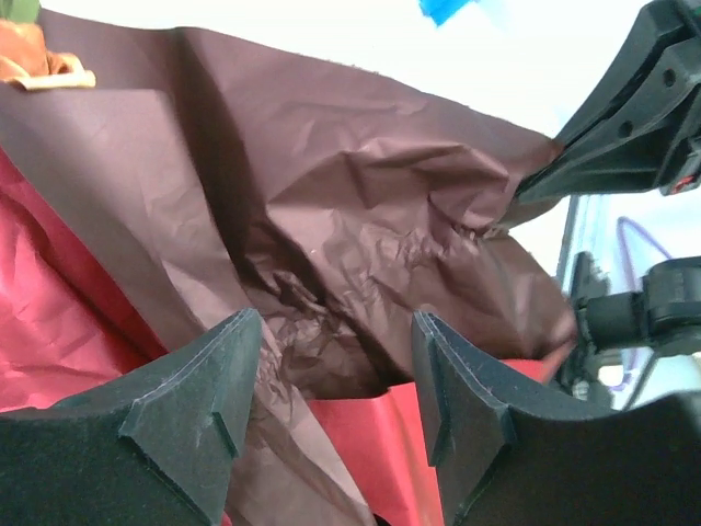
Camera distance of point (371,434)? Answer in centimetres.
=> 21.8cm
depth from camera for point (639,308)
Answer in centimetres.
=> 44.7cm
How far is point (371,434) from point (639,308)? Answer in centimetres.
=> 37.2cm
